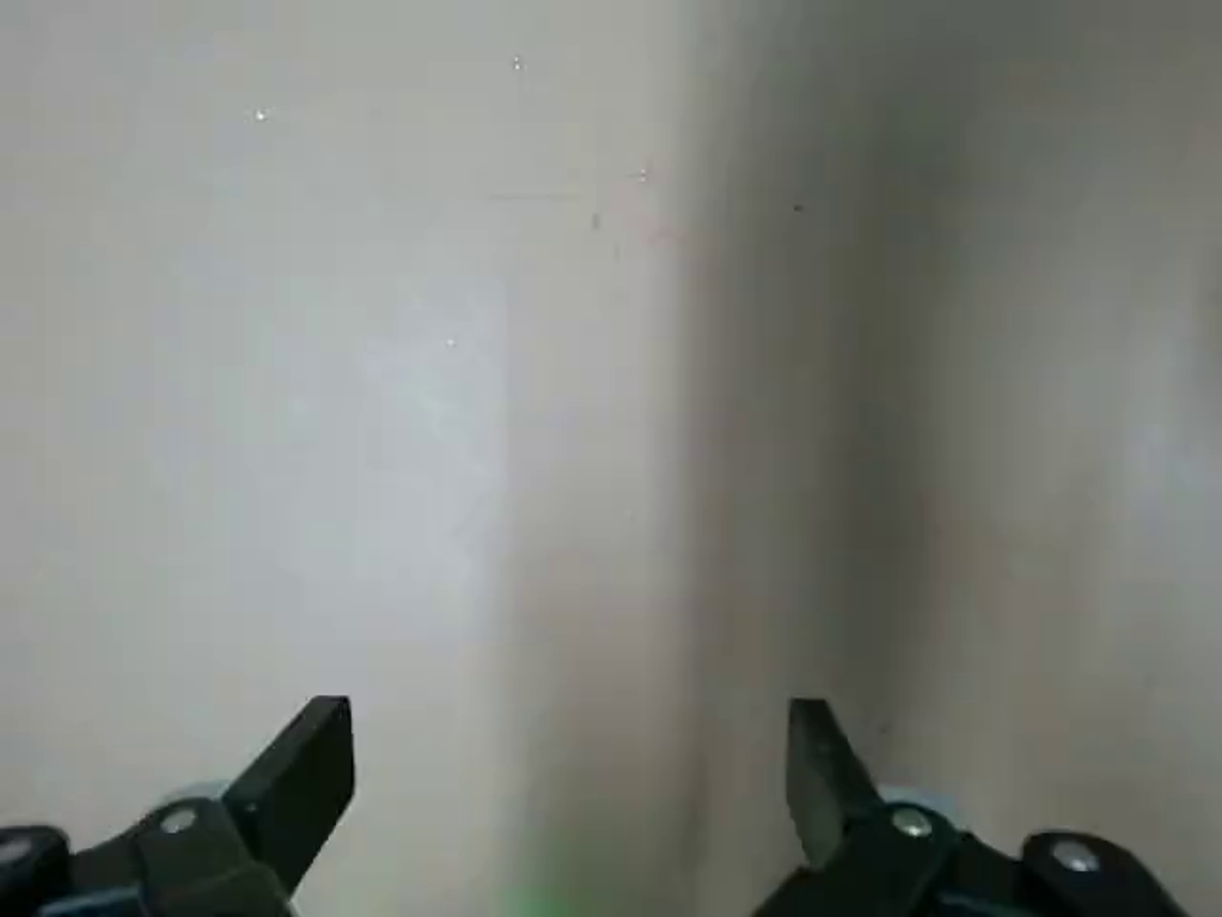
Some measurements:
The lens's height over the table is 19.4 in.
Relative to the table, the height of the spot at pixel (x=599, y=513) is 0.0 in.
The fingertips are 14.1 in off the table.
